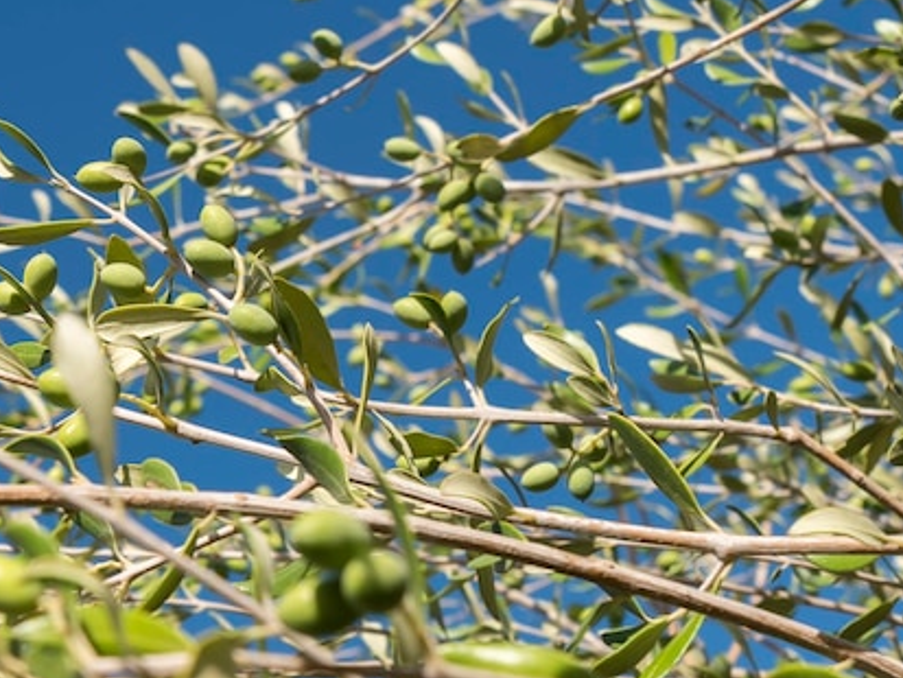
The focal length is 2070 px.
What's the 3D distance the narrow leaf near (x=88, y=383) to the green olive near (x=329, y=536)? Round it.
Around 8 centimeters.
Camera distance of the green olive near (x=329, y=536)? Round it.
Its depth is about 47 centimeters.
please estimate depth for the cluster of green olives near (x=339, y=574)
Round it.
The depth is 48 centimeters.
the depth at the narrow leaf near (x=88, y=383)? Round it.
Approximately 51 centimeters.
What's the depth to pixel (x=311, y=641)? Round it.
Looks like 50 centimeters.
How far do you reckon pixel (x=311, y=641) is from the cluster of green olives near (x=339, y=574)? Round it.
Around 3 centimeters.
